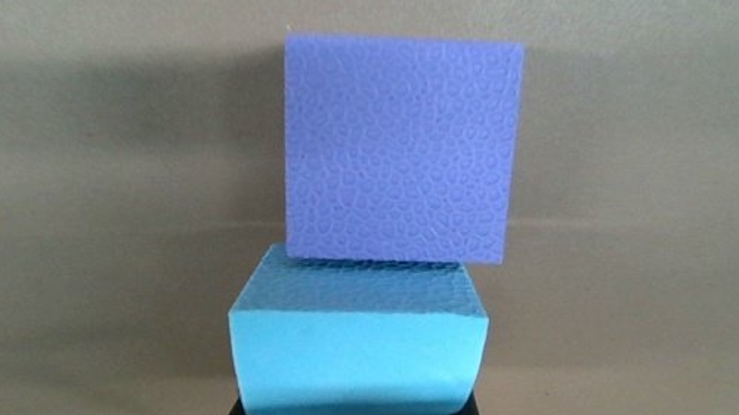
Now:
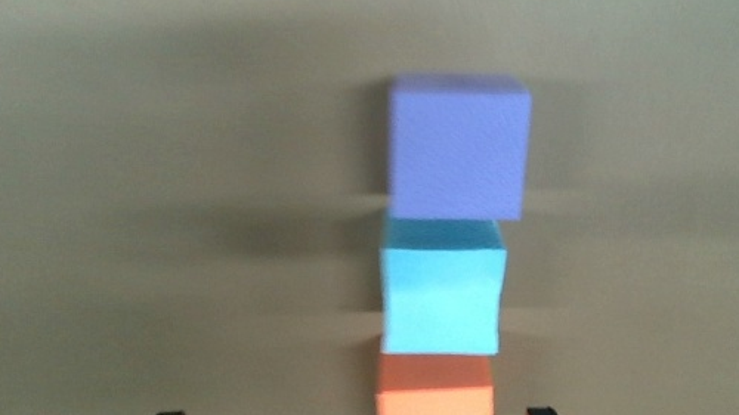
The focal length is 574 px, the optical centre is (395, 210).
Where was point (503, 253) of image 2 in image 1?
[479, 322]
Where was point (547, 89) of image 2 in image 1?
[544, 66]
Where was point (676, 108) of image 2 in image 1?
[733, 101]
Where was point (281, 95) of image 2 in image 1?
[137, 63]
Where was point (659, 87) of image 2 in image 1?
[710, 69]
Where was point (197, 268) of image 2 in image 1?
[18, 326]
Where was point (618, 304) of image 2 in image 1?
[639, 389]
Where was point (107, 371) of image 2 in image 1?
out of view
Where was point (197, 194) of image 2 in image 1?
[13, 214]
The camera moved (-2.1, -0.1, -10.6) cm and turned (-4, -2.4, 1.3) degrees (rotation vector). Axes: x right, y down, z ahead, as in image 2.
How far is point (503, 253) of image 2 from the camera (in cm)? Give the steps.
In image 1: (479, 322)
Lens distortion: small
With the camera's turn undone = (479, 322) rotated by (4, 2.4, -1.3) degrees = (505, 279)
Parallax in y = 279 - 253 = 26 px
Pixels from centre = 279 - 210 = 69 px
Depth = (focal length * move down - pixels from centre * move ahead) / parallax = (574 * (-0.1) - 69 * (-10.6)) / 26 = (-57.4 - (-731.4)) / 26 = 674 / 26 = 25.9 cm
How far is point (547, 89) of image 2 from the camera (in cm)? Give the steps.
In image 1: (544, 66)
Lens distortion: small
With the camera's turn undone = (544, 66) rotated by (4, 2.4, -1.3) degrees = (569, 17)
Parallax in y = 17 - 89 = -72 px
Pixels from centre = 17 - 210 = -193 px
Depth = (focal length * move down - pixels from centre * move ahead) / parallax = (574 * (-0.1) - (-193) * (-10.6)) / (-72) = (-57.4 - 2045.8) / (-72) = -2103.2 / (-72) = 29.2 cm
